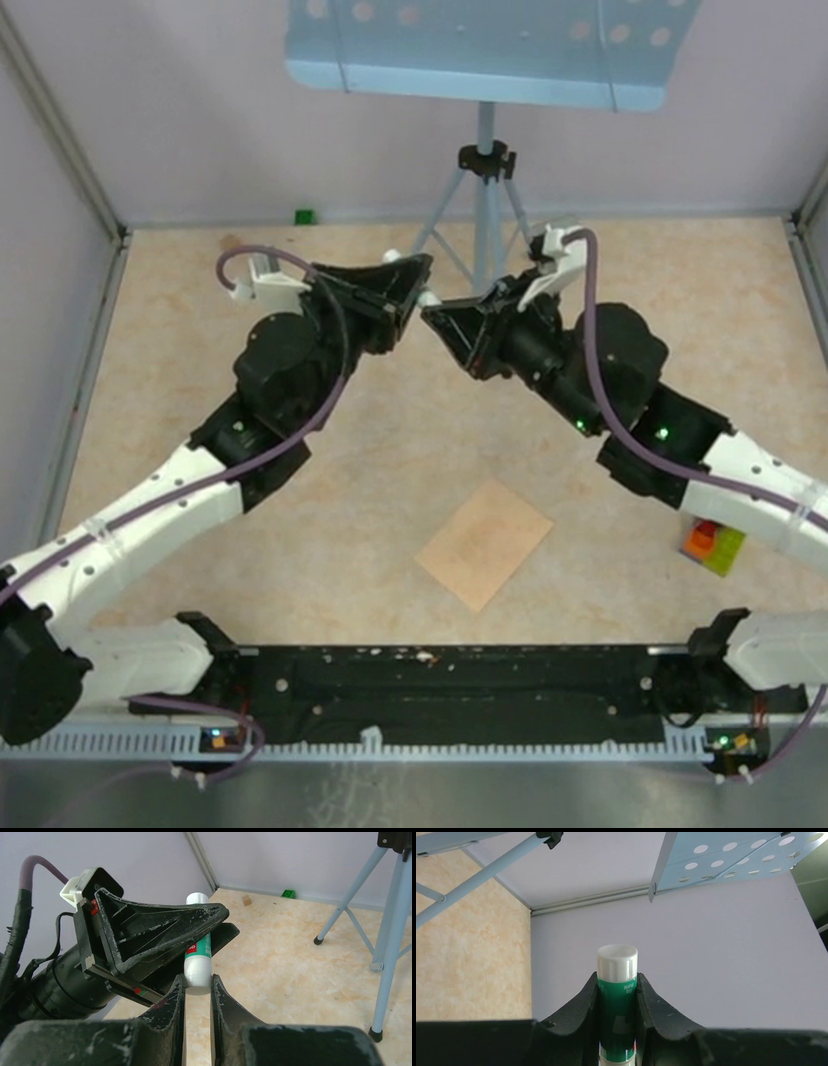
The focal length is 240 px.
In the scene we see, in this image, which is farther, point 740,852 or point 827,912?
point 827,912

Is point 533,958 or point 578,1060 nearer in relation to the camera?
point 578,1060

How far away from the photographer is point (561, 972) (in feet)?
2.78

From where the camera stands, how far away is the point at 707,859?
1.205 feet

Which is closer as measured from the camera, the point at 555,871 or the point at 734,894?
the point at 555,871

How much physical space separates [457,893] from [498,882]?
1.452 ft

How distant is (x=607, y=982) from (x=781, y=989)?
0.80 metres

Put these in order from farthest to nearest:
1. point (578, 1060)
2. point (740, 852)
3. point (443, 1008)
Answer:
1. point (443, 1008)
2. point (740, 852)
3. point (578, 1060)

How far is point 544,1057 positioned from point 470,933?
1.958 feet

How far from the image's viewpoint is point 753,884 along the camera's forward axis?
844mm

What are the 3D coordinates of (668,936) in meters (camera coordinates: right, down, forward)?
(0.160, -0.044, 0.832)

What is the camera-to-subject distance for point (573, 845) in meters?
0.64

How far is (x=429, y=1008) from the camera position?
16.20 inches

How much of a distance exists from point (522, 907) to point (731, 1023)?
767mm

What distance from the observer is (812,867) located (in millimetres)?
1343

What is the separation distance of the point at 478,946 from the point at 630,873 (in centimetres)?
50.6

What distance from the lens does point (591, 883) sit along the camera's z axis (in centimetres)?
82.6

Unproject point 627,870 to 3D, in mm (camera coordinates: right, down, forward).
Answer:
(17, -257, 785)

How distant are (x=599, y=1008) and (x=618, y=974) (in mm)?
21

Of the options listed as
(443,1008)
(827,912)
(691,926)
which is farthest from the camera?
(827,912)

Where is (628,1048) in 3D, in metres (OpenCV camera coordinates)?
(0.003, 0.050, 0.123)

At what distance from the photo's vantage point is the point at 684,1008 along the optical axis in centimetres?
75.4

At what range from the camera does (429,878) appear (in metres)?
0.46
